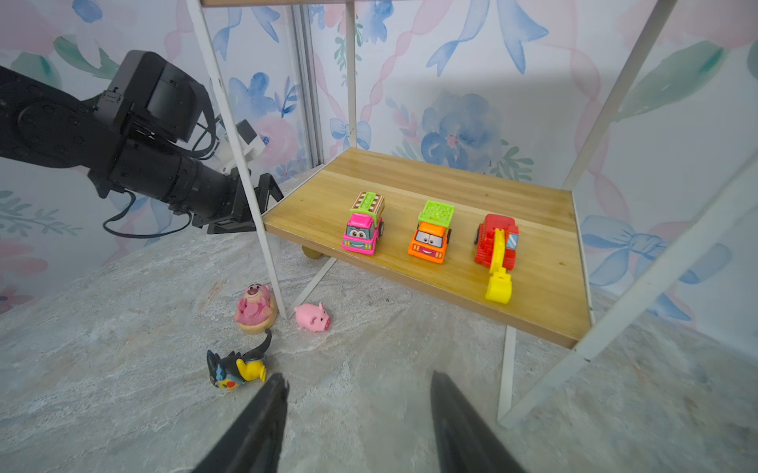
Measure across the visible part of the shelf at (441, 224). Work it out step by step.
Physical size ~ 29.1 cm
Edges: (311, 177), (585, 276)
Size in the image = sqrt((585 - 311)**2 + (276 - 177)**2) = 291 px
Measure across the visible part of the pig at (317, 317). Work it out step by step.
Physical size ~ 4.6 cm
Edges: (295, 318), (329, 317)
Size in the image = sqrt((329 - 295)**2 + (318 - 317)**2) = 34 px
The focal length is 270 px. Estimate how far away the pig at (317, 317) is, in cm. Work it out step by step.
Distance from the camera = focal length * physical size / size in the image = 270 * 4.6 / 34 = 36.5 cm
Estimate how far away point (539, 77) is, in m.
0.368
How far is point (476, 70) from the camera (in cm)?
41.7
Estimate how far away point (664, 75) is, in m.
0.295
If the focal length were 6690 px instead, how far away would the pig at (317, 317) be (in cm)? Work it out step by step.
Distance from the camera = focal length * physical size / size in the image = 6690 * 4.6 / 34 = 905.1 cm
